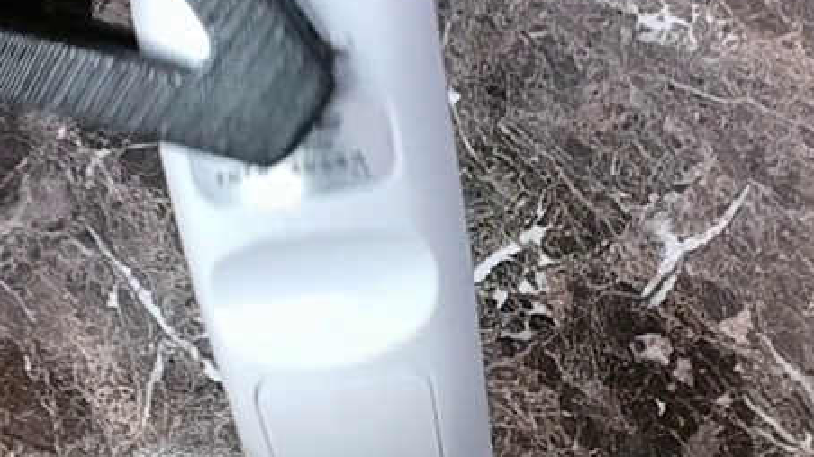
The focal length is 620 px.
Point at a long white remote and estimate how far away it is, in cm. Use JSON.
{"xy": [328, 256], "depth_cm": 8.5}
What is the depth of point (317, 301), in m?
0.086
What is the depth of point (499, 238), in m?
0.246
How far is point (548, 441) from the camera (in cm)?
20.5
